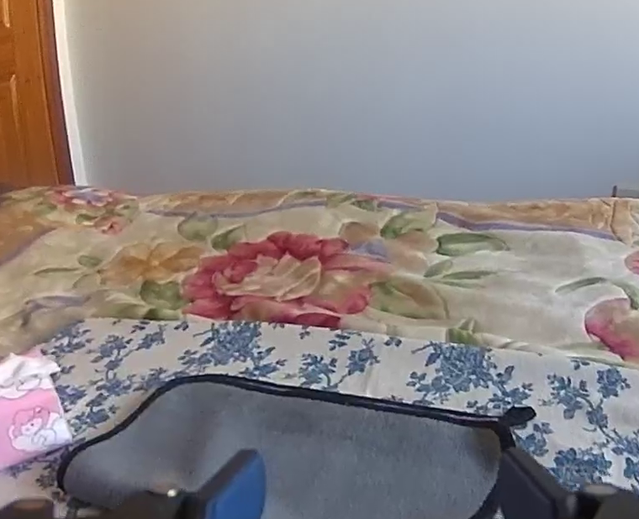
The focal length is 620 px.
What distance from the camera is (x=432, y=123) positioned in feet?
5.70

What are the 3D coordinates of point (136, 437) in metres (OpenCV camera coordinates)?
(-0.148, 0.139, 0.468)

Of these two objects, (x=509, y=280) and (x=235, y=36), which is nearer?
(x=509, y=280)

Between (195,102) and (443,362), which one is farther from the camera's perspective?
(195,102)

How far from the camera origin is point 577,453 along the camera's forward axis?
0.43 m

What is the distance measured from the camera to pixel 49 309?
0.79 m

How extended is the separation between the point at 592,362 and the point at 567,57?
1.24m

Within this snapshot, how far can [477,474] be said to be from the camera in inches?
16.03

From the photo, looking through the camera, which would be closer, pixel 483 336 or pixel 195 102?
pixel 483 336

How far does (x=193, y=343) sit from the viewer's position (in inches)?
25.39

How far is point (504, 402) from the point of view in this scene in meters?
0.51

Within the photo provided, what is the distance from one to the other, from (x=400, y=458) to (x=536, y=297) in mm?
356

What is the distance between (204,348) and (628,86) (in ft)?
4.62

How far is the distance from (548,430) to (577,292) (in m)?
0.30

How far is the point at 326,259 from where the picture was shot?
0.87 meters

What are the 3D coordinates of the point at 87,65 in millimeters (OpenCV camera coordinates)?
(-833, -698, 2038)

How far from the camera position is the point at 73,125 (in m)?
2.12

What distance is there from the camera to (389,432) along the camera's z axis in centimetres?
46.6

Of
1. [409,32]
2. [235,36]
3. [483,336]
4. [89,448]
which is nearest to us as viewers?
[89,448]

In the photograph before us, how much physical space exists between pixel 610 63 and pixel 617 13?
0.14 meters

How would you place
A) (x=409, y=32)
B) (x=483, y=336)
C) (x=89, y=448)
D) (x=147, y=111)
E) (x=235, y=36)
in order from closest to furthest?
(x=89, y=448), (x=483, y=336), (x=409, y=32), (x=235, y=36), (x=147, y=111)

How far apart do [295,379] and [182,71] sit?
1.61 metres

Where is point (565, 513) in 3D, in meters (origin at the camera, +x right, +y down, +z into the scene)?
(0.037, 0.038, 0.083)
